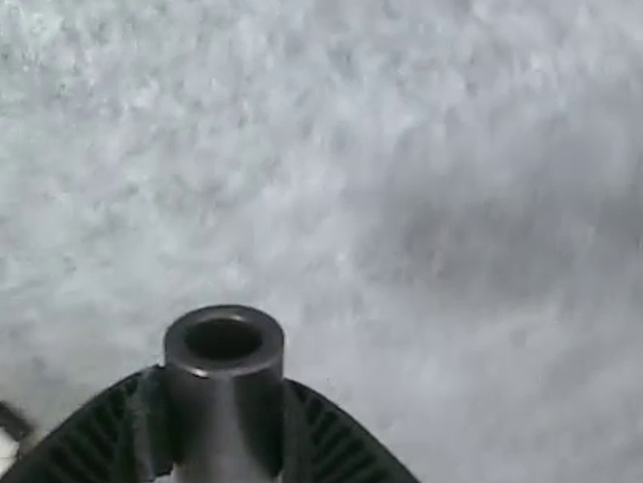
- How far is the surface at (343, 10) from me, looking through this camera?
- 15.8 cm from the camera.
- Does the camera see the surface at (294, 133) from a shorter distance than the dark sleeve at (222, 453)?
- No
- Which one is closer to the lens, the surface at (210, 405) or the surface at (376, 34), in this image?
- The surface at (210, 405) is closest.
